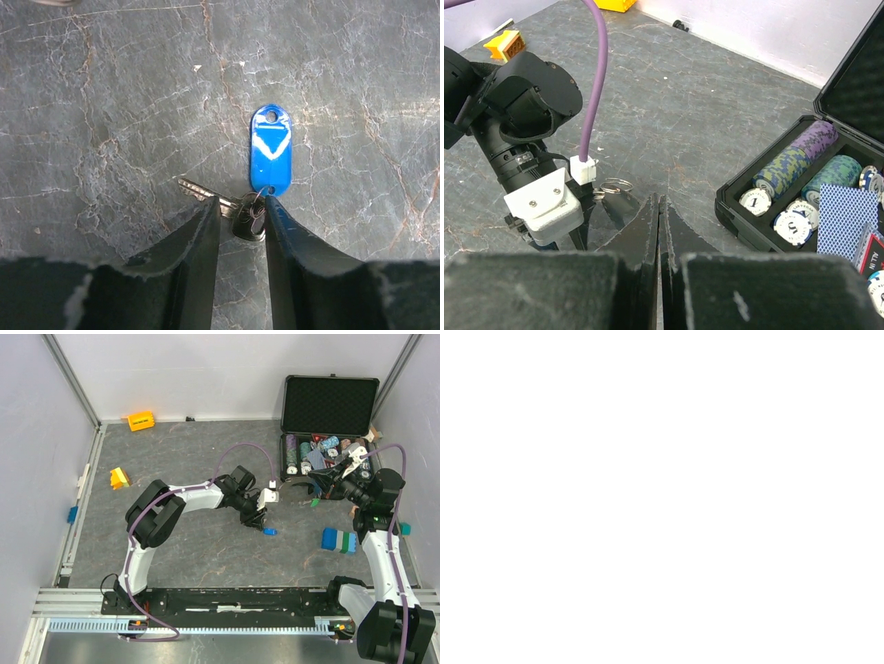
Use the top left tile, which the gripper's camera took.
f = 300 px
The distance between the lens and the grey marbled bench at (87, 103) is 149 millimeters.
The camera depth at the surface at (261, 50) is 160 millimeters.
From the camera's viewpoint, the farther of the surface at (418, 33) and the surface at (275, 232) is the surface at (418, 33).
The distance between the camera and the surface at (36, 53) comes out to 147 millimeters.
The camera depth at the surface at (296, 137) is 160 millimeters.
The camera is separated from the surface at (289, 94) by 160 millimeters.
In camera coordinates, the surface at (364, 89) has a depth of 166 millimeters.
